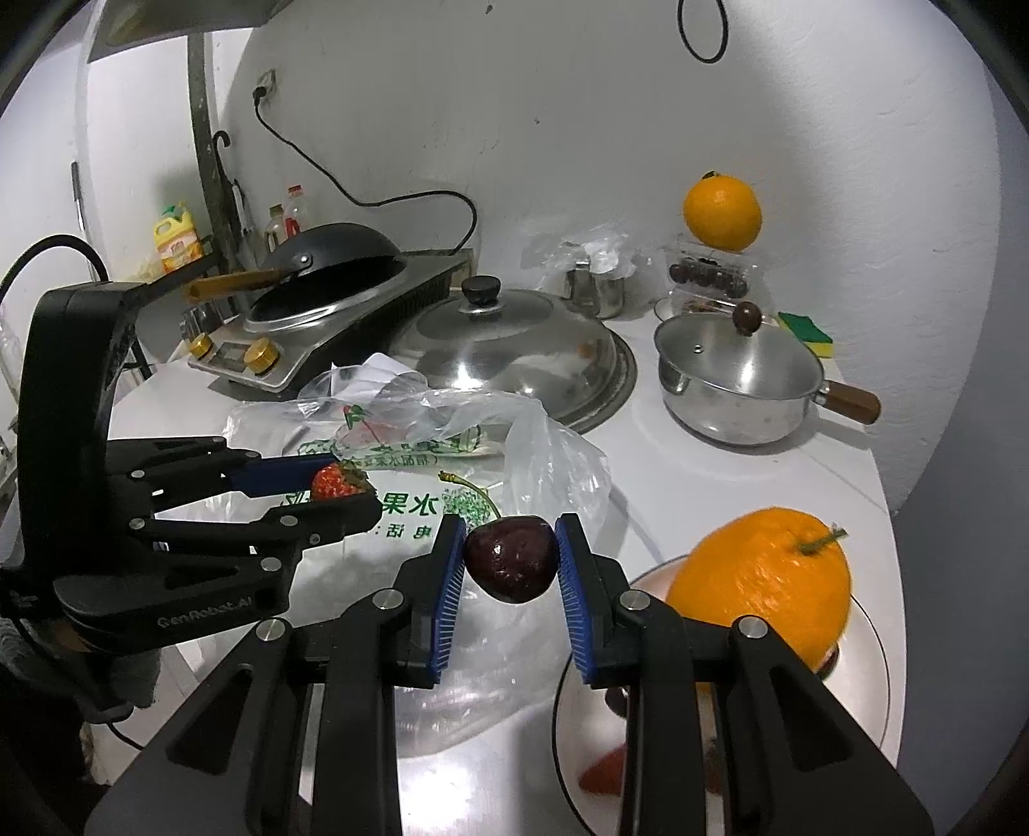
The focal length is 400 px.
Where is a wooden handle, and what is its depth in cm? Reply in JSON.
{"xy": [198, 291], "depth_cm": 32.3}
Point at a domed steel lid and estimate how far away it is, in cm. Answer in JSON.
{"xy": [530, 343], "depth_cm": 37.8}
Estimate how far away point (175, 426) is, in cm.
45.0
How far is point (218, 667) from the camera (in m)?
0.048
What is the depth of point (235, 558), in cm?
9.9
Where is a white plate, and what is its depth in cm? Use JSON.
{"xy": [587, 730], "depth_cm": 14.4}
